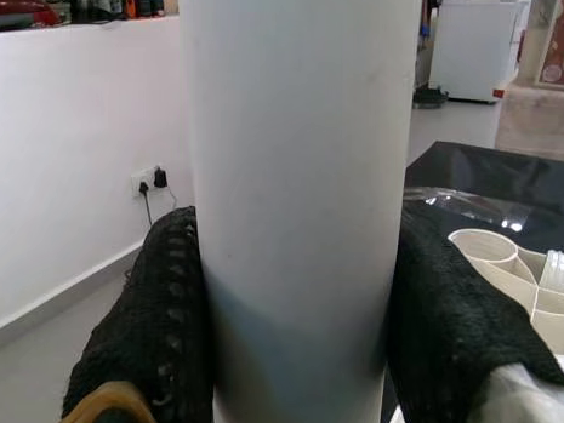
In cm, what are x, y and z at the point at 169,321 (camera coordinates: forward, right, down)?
(6.6, -1.5, 1.5)

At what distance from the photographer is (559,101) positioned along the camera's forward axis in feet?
3.32

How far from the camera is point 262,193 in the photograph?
0.213 ft

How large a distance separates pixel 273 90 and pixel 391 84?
1.5cm

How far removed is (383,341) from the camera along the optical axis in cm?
8.1

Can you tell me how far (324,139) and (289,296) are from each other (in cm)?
2.3

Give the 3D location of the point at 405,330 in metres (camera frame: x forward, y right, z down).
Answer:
(0.076, 0.019, 0.018)

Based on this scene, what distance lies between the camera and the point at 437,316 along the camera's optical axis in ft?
0.23

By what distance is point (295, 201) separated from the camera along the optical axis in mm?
65

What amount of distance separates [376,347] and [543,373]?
0.94 inches

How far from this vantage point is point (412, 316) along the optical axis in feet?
0.24

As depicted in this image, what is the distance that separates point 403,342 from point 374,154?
3.1 centimetres

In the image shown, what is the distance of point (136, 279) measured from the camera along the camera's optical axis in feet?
0.24

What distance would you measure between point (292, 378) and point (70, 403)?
3.2 cm

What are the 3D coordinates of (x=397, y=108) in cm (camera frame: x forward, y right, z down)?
(6.5, 1.5, -1.3)

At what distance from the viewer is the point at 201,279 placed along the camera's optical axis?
0.253ft

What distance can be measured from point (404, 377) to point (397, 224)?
0.02 meters

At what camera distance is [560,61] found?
0.99m
